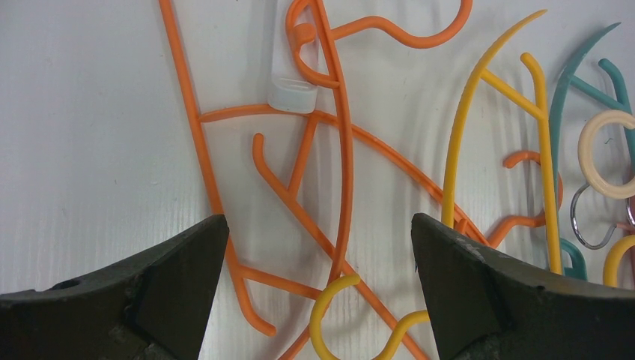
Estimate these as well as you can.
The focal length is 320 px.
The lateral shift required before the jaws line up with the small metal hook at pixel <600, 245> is 22 cm right.
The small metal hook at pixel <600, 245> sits 25 cm from the camera.
